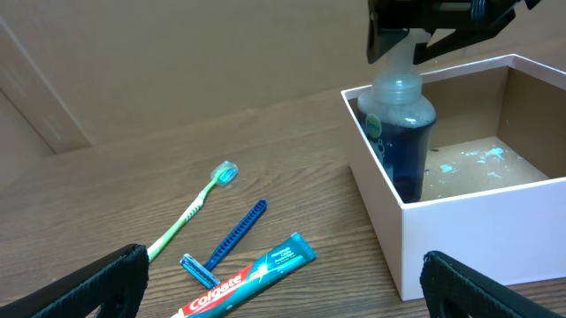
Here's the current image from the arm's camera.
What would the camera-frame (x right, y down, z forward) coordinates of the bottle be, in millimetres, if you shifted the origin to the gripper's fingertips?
(96, -76, 149)
